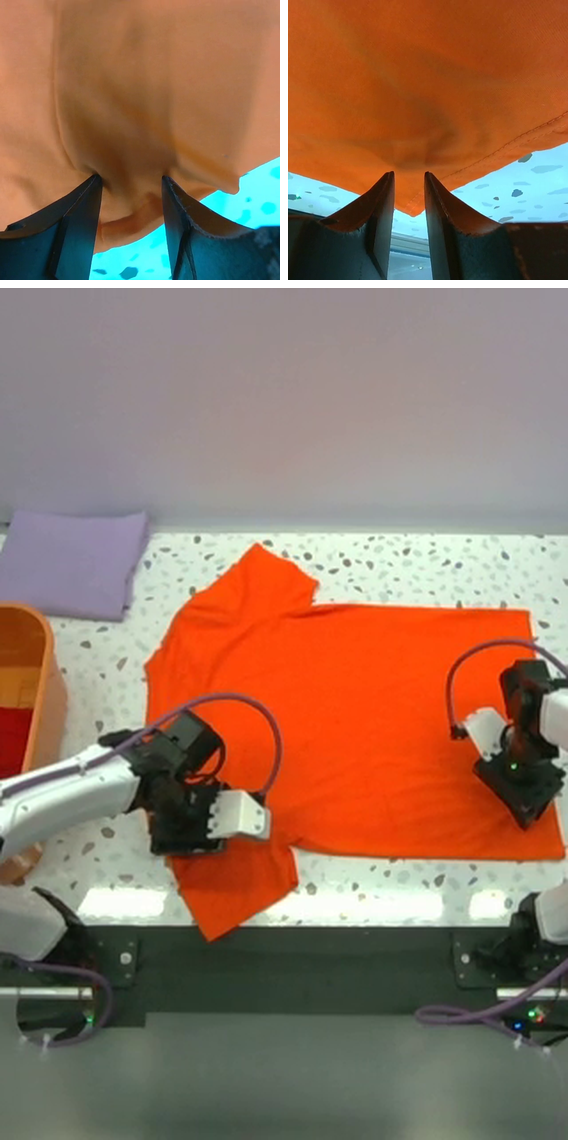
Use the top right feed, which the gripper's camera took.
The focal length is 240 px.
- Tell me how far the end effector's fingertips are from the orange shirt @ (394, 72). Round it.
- approximately 7 cm
